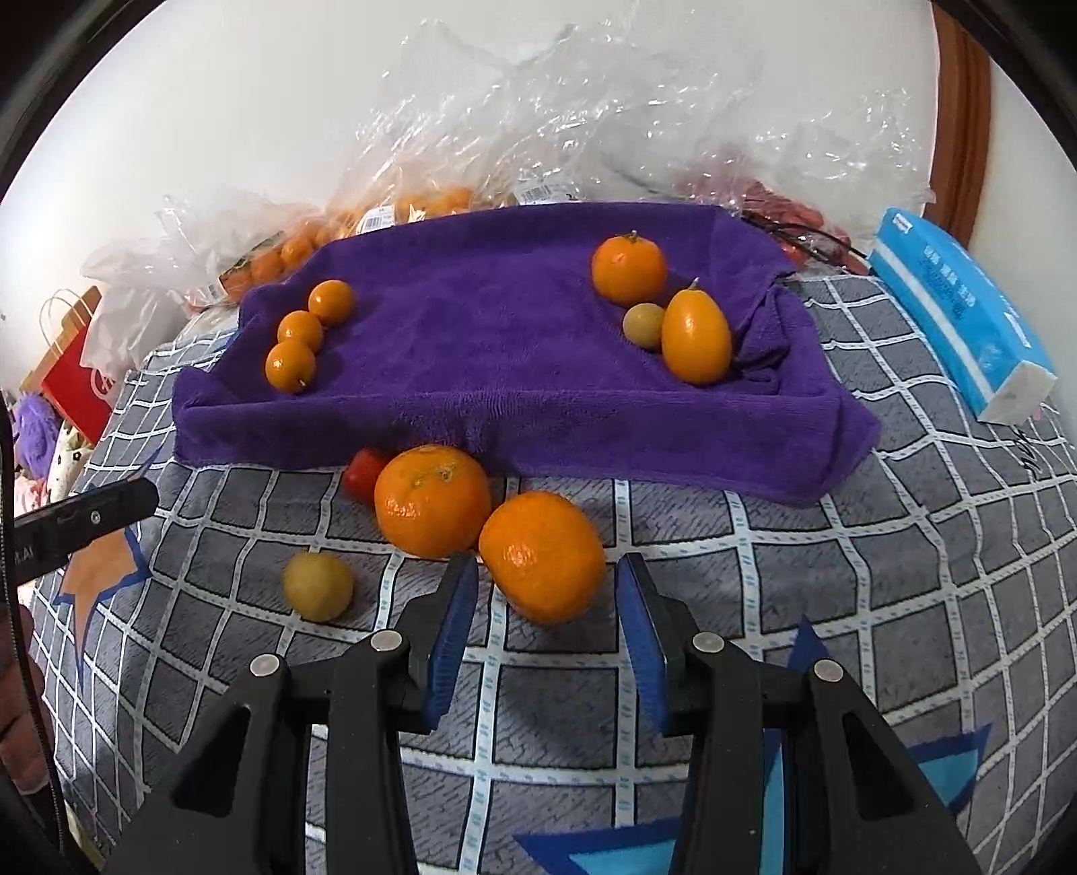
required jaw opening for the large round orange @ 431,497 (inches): 1.6
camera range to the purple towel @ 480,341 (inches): 8.5
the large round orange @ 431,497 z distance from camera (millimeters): 131
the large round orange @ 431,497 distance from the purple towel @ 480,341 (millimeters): 114
